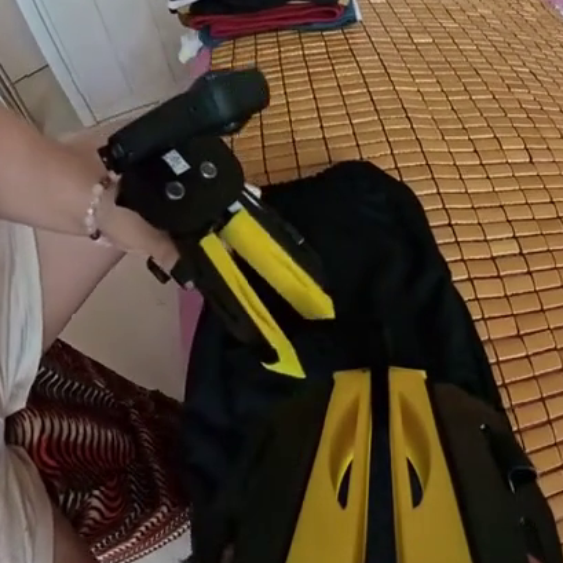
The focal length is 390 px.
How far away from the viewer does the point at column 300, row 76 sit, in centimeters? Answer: 56.9
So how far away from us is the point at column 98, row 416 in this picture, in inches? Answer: 19.6
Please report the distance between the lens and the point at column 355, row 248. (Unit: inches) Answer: 13.8
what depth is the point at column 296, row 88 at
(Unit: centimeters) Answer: 55.3
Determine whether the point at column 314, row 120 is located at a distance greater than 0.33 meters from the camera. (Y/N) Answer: Y
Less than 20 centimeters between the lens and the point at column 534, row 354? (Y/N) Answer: N
